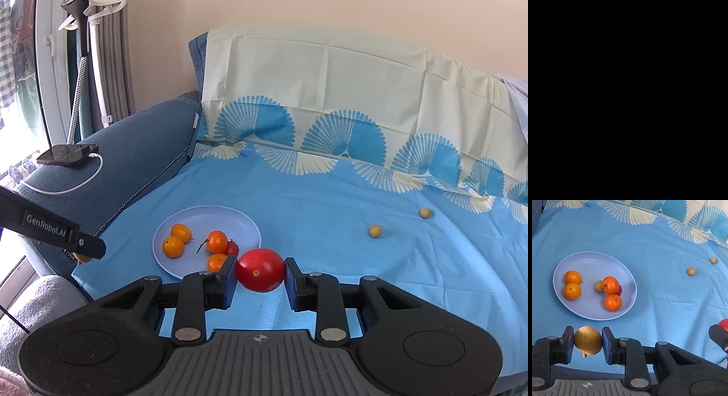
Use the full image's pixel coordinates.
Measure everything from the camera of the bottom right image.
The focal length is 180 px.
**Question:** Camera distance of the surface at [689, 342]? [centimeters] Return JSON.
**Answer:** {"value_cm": 41.2}

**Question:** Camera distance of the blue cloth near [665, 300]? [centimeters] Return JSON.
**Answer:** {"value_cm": 46.2}

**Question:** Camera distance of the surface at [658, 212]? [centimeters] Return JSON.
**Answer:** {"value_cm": 70.5}

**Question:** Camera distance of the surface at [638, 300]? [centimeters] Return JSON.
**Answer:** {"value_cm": 43.0}

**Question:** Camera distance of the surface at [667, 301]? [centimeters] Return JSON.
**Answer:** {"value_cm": 46.3}

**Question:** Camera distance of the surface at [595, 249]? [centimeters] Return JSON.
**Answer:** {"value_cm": 47.8}

